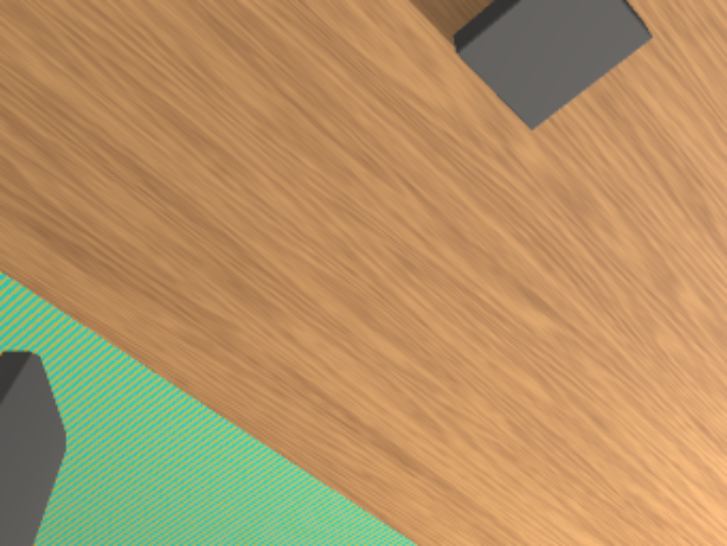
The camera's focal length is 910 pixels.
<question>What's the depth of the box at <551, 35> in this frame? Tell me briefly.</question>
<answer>About 38.1 cm.</answer>
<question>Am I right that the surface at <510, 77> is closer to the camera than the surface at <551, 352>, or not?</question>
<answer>Yes.</answer>
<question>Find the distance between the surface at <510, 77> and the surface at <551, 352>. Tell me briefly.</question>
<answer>Just about 18.9 cm.</answer>
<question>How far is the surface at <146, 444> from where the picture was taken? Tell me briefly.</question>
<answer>Depth: 173.9 cm.</answer>
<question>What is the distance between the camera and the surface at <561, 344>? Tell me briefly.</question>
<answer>It's 51.8 cm away.</answer>
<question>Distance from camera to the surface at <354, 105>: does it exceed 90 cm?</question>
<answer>No.</answer>
